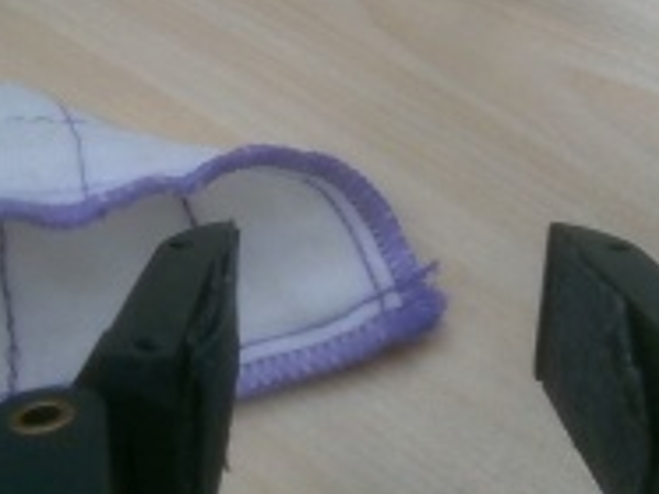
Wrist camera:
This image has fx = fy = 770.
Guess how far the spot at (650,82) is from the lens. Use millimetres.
approx. 197 millimetres
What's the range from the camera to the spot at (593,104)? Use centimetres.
approx. 19.4 centimetres
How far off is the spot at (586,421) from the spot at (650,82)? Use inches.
approx. 5.4 inches
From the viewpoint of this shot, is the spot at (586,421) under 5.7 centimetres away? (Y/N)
N
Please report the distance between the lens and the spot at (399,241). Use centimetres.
approx. 16.9 centimetres
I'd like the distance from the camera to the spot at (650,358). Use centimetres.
approx. 7.6 centimetres
